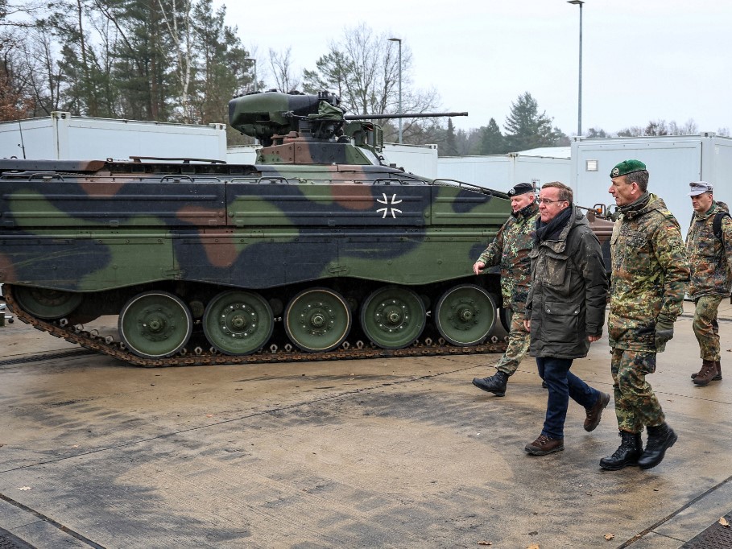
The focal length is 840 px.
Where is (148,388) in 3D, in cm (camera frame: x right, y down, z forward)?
(-208, 109, 799)

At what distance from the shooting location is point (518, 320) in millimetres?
7348

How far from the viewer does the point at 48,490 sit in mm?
5027

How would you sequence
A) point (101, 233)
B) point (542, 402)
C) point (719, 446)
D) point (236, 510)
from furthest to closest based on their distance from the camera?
1. point (101, 233)
2. point (542, 402)
3. point (719, 446)
4. point (236, 510)

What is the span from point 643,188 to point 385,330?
4974mm

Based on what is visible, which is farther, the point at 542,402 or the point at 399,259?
the point at 399,259

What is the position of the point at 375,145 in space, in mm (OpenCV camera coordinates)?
(134, -1794, 11595)

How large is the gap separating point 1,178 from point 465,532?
21.7 feet

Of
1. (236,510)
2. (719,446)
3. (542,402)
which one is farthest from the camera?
(542,402)

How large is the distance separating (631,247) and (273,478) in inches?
104

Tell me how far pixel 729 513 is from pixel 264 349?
5.92 meters

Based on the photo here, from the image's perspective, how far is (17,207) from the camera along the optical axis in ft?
28.4

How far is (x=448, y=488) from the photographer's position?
5046mm

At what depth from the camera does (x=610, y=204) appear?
51.5 feet

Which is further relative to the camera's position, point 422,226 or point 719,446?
point 422,226

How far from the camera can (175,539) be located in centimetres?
430

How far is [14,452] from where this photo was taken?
583 cm

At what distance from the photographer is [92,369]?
354 inches

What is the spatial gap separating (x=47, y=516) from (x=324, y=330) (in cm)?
521

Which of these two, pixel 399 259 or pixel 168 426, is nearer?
pixel 168 426

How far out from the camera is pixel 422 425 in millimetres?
6483

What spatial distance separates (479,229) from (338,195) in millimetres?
1726

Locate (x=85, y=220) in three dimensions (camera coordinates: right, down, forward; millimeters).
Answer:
(-2960, -574, 8802)
